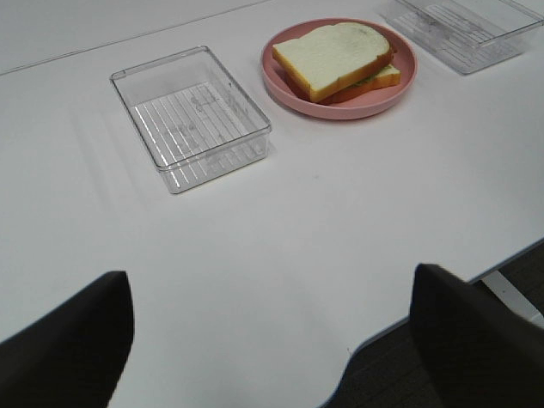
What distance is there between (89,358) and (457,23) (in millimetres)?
726

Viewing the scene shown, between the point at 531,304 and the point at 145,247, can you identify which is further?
the point at 531,304

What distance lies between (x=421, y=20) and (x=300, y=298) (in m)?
0.459

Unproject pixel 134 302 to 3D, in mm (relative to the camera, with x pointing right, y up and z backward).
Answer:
(-124, -89, -387)

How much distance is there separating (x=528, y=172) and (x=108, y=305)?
1.628 ft

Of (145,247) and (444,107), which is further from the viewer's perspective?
(444,107)

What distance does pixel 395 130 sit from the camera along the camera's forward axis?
0.522m

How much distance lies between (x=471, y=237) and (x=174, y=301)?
0.957 ft

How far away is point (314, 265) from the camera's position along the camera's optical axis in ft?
1.333

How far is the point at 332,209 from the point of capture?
44.8 centimetres

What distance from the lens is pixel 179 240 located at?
1.402 feet

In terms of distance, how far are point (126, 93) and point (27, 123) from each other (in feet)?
0.432

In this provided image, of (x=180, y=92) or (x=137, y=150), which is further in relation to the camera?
(x=180, y=92)

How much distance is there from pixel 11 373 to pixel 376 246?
0.376 meters

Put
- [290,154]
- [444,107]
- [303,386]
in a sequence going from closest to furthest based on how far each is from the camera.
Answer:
1. [303,386]
2. [290,154]
3. [444,107]

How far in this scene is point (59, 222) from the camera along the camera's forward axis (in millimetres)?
445

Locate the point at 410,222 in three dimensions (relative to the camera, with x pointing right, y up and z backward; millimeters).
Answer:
(141, -19, -435)

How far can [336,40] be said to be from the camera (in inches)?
21.92

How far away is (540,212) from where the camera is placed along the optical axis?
0.440 meters

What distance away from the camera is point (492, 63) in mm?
597

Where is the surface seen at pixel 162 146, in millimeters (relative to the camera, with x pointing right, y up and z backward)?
(-133, 70, -513)

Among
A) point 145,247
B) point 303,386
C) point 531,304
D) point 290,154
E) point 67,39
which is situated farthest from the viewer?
point 531,304

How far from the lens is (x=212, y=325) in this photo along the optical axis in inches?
14.67
